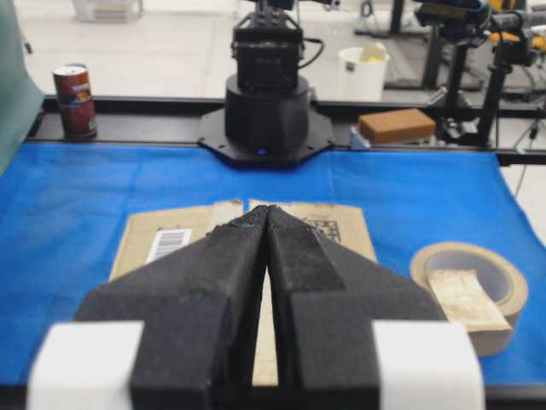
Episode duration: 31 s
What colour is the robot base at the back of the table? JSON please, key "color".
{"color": "black"}
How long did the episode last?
The episode lasted 31 s.
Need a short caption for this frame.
Gripper view of a robot workspace with cardboard and tape
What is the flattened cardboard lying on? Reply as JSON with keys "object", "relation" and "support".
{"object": "flattened cardboard", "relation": "on", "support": "blue sheet"}
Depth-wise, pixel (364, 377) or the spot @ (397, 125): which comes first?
Pixel (364, 377).
